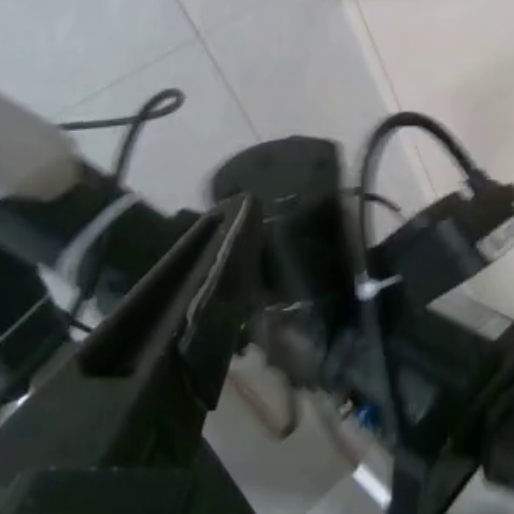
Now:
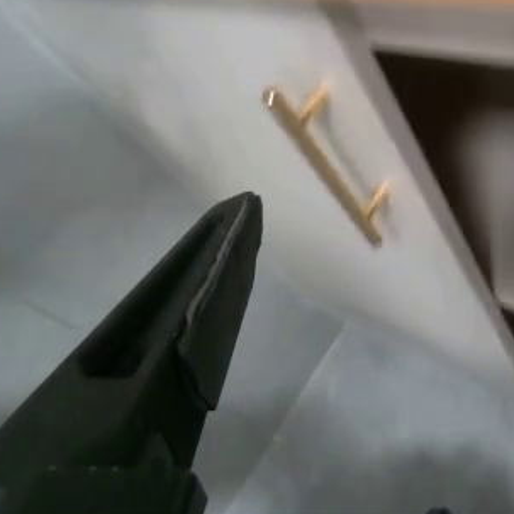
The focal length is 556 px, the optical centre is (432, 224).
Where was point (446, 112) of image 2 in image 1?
out of view
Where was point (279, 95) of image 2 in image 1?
out of view
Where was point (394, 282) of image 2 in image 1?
out of view
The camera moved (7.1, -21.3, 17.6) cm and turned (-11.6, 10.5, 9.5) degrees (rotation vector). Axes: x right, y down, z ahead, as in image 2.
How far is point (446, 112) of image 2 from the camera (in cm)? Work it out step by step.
Match in image 1: out of view, so can't triangulate
Depth by eye ≈ 64.2 cm
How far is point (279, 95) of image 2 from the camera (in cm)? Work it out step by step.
Match in image 1: out of view, so can't triangulate
Depth by eye ≈ 29.2 cm
